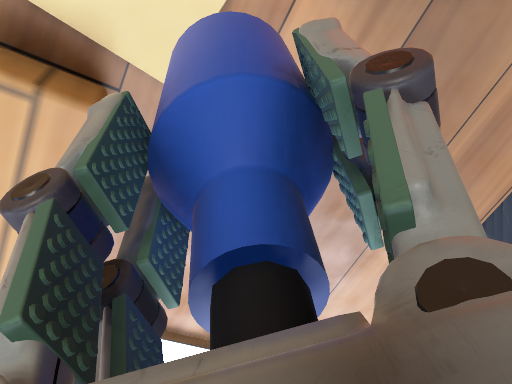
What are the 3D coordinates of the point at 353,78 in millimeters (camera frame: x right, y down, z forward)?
(19, -22, 83)

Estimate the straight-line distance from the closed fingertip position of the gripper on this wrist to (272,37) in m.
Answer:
0.058

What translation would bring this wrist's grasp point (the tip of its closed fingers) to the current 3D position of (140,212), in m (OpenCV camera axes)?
(-0.030, 0.017, 0.001)

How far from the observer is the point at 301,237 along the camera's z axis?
8.3 cm

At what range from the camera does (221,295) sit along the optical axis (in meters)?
0.077

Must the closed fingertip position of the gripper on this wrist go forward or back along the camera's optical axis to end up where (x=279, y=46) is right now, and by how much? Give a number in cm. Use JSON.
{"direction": "forward", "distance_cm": 2.5}

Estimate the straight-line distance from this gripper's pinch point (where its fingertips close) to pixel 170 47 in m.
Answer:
0.170

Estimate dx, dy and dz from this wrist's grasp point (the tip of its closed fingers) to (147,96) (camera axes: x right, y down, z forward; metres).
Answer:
(-0.068, -0.054, 0.162)

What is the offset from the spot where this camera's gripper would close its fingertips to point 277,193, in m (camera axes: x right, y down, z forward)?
(0.010, 0.011, -0.036)

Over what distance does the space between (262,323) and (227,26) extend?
0.121 m

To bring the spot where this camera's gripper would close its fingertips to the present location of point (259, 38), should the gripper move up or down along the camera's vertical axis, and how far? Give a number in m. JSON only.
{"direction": "up", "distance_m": 0.042}

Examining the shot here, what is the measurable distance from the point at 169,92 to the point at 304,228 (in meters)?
0.064

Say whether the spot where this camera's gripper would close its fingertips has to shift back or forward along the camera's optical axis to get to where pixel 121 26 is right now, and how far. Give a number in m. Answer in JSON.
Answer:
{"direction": "forward", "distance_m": 0.132}

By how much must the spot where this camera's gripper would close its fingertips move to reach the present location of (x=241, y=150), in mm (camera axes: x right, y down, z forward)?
(2, 1, -27)

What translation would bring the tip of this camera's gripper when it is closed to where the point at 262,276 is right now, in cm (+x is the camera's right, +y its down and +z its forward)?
(0.6, 2.6, -5.3)

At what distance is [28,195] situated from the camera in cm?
8.9

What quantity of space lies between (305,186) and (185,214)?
3.1 cm

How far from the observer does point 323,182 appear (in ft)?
0.395

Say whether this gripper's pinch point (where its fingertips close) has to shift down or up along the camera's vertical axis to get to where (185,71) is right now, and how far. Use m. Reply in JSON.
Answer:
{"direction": "up", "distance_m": 0.025}

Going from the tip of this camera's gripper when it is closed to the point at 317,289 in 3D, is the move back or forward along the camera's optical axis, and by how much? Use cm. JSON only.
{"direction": "back", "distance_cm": 4.4}
